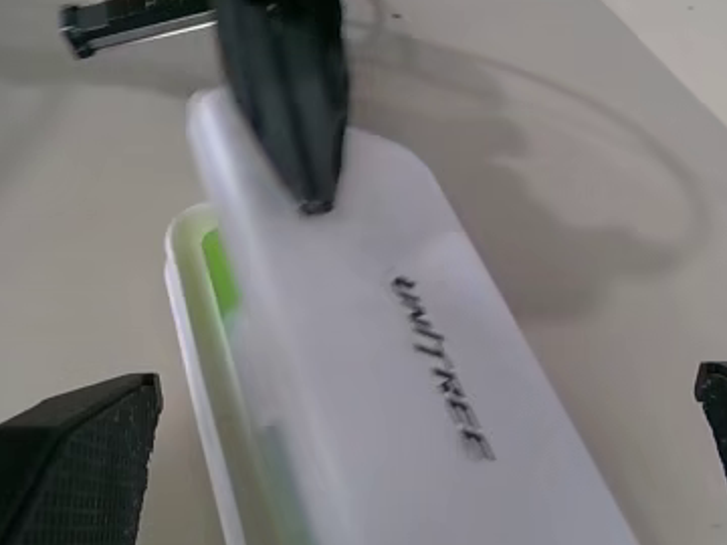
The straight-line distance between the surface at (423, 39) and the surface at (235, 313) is 18.6 centimetres.
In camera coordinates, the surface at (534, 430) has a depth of 17.0 centimetres.
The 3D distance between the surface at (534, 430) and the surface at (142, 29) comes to 15.2 centimetres.
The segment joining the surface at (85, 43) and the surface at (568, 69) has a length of 21.1 centimetres.
